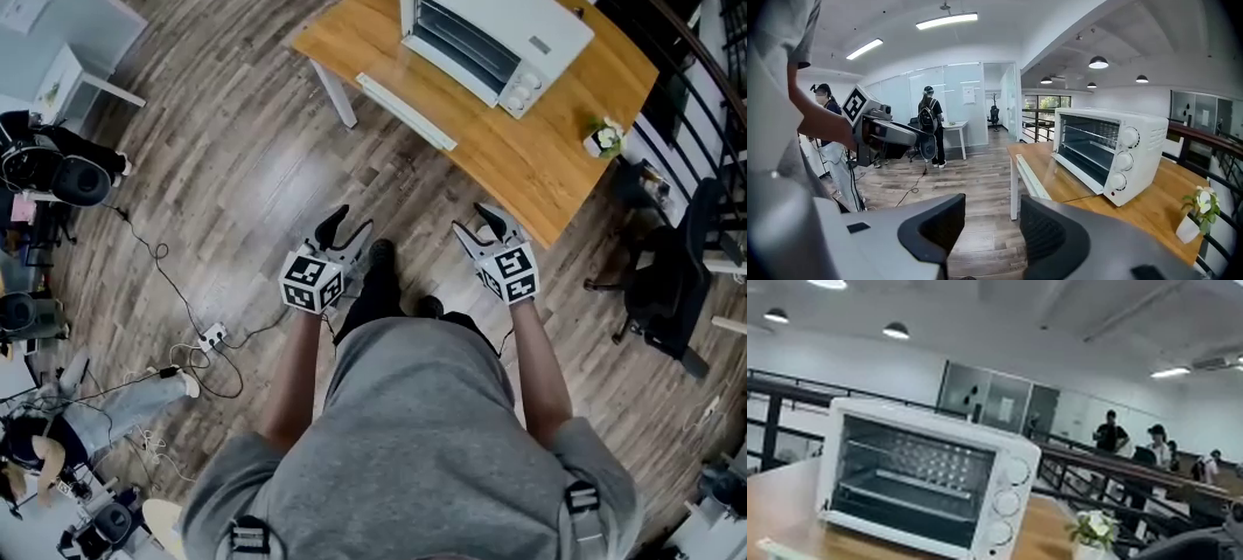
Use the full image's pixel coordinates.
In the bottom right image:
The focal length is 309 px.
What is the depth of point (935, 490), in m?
0.833
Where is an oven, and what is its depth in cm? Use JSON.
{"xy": [924, 485], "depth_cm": 84.6}
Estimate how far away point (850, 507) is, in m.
0.670
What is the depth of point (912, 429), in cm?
59.5
